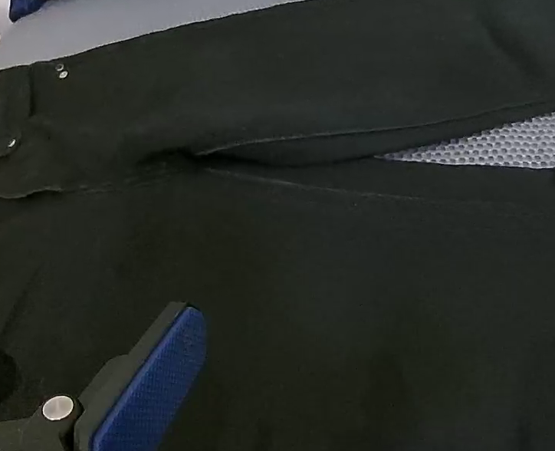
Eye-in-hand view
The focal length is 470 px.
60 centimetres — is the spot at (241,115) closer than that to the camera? Yes
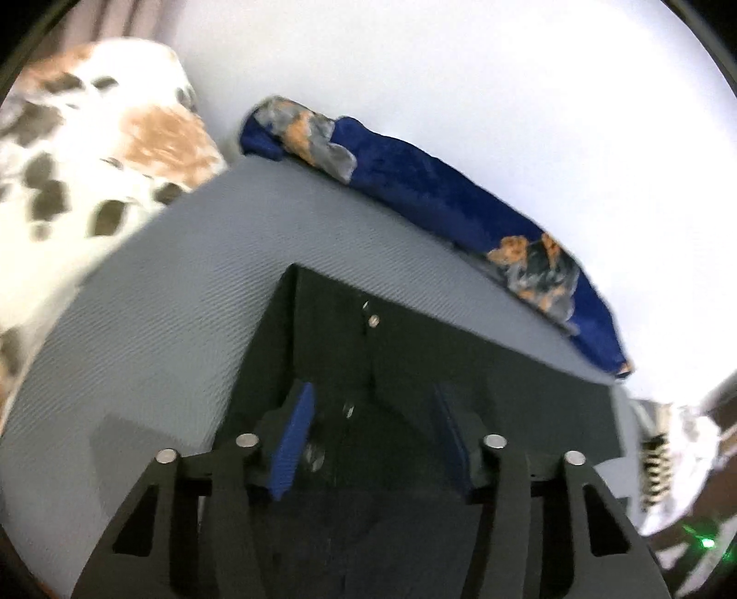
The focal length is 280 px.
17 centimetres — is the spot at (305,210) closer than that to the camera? No
